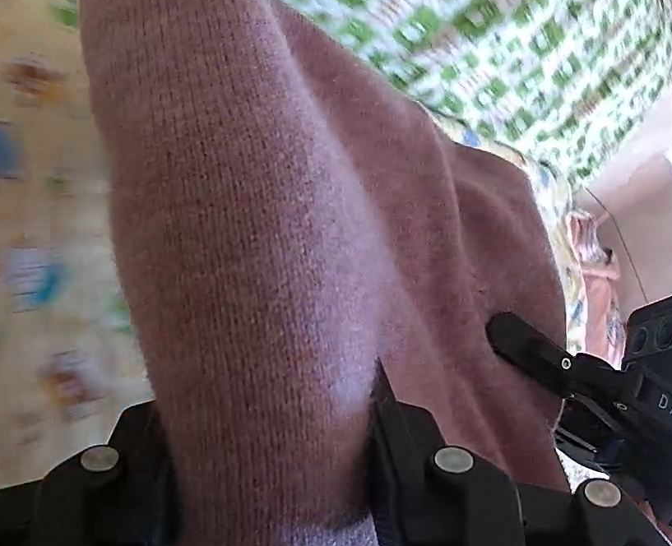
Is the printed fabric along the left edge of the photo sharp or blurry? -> Blurry
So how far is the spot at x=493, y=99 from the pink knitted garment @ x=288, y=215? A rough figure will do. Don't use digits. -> Fifty-two centimetres
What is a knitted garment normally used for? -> Wearing to keep warm
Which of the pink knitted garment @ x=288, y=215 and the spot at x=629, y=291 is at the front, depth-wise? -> The pink knitted garment @ x=288, y=215
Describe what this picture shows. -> Black robot grippers are at a dusty-pink knitted fabric item, with a pale yellow printed cloth and a green-and-white patterned cloth behind it.
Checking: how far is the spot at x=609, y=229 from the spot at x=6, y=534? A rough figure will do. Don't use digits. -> Two hundred forty-six centimetres
